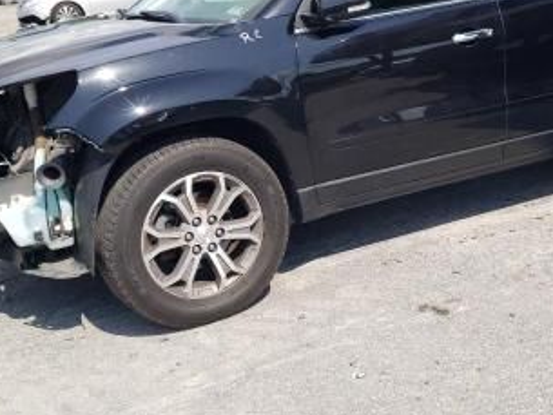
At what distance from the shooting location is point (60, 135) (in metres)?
4.29

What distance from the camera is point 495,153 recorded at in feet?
16.8

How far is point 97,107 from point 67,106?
14 centimetres

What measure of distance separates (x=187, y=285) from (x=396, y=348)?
100 cm

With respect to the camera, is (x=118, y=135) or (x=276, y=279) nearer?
(x=118, y=135)

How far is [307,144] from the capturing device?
4600mm

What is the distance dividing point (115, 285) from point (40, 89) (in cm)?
92

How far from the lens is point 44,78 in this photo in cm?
426

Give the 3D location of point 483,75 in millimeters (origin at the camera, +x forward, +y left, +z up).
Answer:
(4958, -1068, 684)

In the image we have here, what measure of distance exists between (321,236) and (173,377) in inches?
68.6

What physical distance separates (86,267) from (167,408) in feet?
2.92

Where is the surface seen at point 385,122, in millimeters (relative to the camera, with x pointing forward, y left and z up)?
(4734, -529, 415)

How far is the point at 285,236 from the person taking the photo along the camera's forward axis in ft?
15.0

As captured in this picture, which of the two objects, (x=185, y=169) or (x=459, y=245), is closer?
(x=185, y=169)

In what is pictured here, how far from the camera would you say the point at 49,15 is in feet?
77.6

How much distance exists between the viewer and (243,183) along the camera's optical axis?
14.6ft

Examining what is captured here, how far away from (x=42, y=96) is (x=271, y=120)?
39.3 inches

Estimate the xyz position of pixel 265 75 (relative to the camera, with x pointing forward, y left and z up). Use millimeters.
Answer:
(4470, 49, 604)

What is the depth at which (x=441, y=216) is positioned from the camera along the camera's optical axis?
5.63 m

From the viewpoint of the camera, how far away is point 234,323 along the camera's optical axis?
177 inches

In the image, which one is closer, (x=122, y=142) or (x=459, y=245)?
(x=122, y=142)
